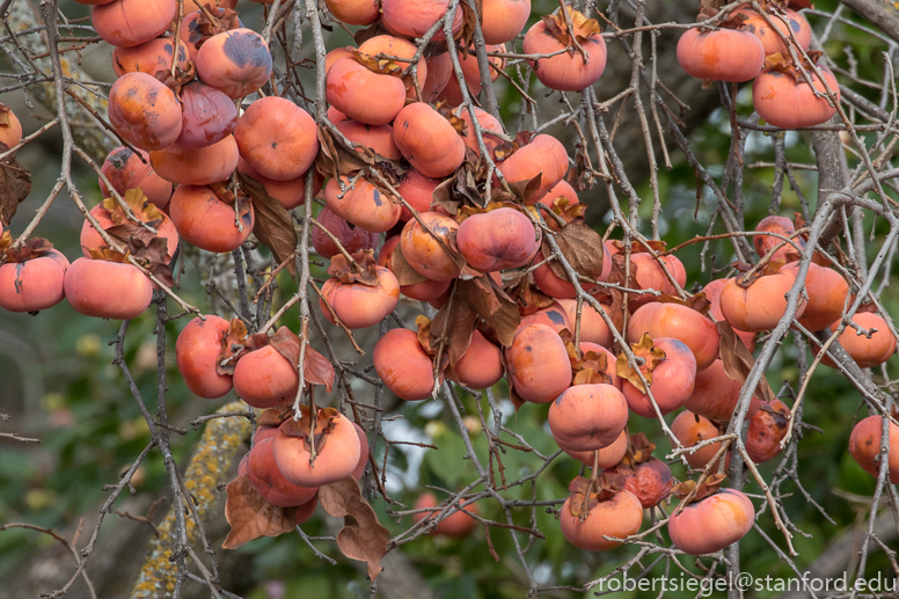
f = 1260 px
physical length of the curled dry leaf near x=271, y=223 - 3.6 in.
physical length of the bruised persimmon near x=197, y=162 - 2.5 in.
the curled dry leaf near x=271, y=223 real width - 1.3 in.
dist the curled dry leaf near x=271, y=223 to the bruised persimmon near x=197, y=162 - 3.6 in.
